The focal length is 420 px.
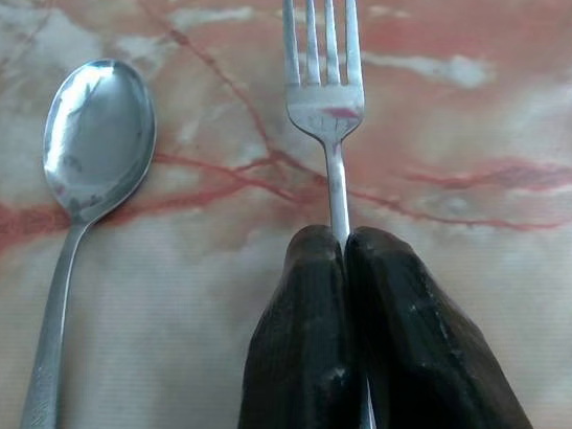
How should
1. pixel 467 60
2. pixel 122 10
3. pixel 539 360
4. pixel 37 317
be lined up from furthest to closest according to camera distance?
1. pixel 122 10
2. pixel 467 60
3. pixel 37 317
4. pixel 539 360

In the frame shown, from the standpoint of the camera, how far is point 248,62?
0.568 ft

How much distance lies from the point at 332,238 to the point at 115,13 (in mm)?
167

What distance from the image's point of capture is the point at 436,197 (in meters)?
0.14

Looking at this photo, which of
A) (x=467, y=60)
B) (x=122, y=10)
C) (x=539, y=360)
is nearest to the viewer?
(x=539, y=360)

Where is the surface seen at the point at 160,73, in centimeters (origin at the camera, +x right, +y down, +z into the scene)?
(-5.2, -5.8, 17.6)

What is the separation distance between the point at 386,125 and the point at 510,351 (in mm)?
83

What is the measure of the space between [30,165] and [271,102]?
0.309ft

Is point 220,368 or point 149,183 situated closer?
point 220,368

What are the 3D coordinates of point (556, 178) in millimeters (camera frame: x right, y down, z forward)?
(88, -12, 134)

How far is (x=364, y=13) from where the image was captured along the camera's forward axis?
0.18 meters

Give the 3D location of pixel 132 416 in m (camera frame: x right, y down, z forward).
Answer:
(-0.042, 0.056, 0.117)

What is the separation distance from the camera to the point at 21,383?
124mm

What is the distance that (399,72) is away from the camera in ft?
0.53

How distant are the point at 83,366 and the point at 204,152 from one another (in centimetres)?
8.0

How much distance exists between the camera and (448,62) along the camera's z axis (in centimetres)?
16.1

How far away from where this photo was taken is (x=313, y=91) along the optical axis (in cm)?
14.0

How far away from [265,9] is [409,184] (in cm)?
10.7

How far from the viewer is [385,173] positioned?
0.14 metres

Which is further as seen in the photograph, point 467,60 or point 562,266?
point 467,60

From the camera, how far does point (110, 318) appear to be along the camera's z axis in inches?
5.12

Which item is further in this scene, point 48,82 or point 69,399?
point 48,82
